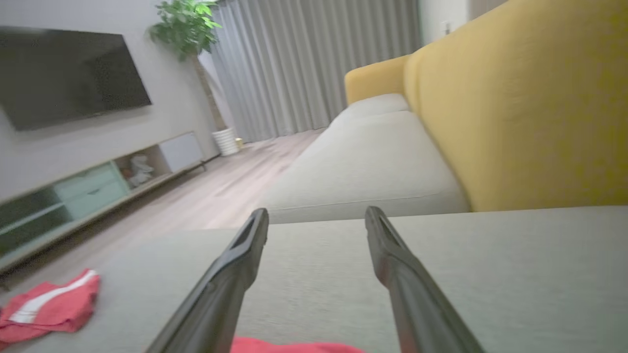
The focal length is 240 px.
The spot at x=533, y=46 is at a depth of 340 millimetres.
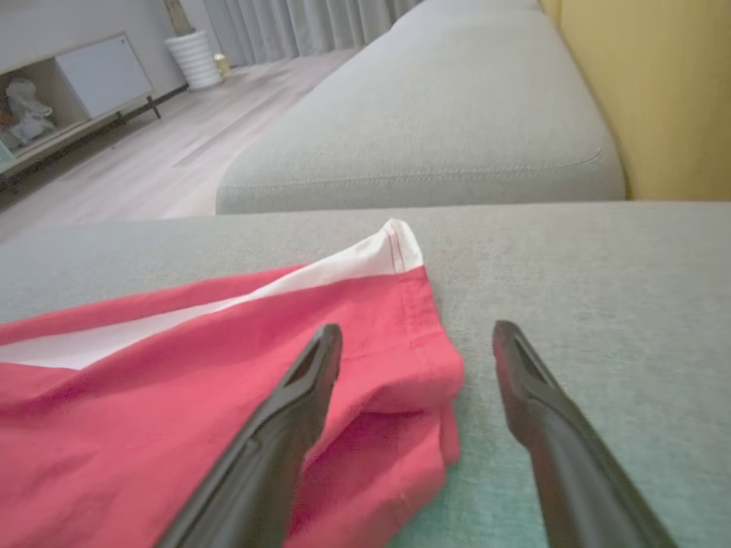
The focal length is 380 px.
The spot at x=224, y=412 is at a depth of 153 millimetres.
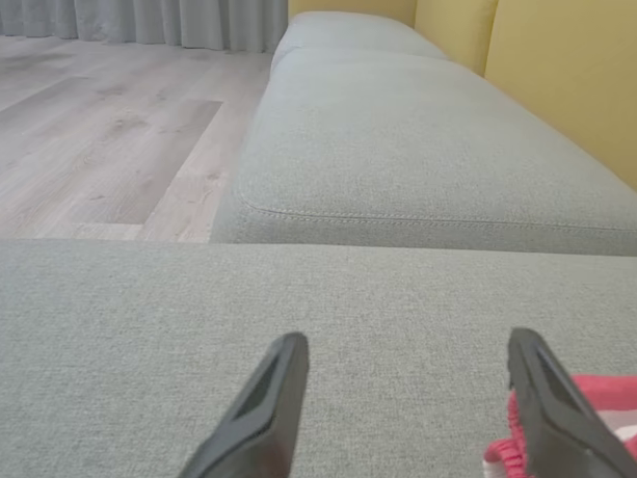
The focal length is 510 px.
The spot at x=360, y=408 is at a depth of 233 millimetres.
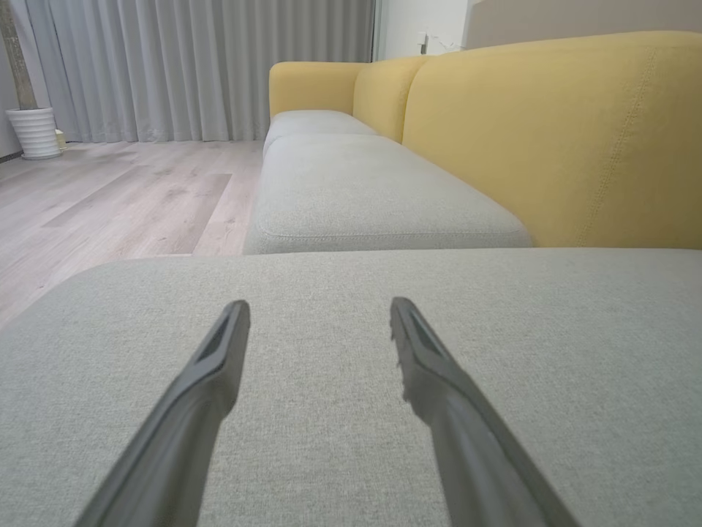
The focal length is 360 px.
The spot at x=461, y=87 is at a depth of 1111 millimetres.
